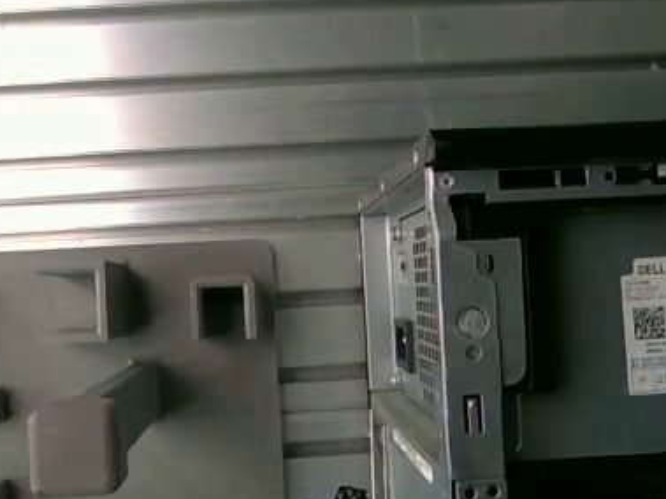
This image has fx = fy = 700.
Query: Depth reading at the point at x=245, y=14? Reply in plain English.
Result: The point at x=245, y=14 sits about 14.8 inches away.
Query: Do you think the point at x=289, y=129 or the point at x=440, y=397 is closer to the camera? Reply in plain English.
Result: The point at x=440, y=397, it seems.
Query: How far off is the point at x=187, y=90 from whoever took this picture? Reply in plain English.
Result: The camera is 14.6 inches from the point at x=187, y=90.
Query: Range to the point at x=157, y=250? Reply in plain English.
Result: 14.2 inches or so.
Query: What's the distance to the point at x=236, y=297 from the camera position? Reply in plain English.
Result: It's about 13.7 inches away.
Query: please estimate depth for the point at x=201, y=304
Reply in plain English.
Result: 12.9 inches, roughly.
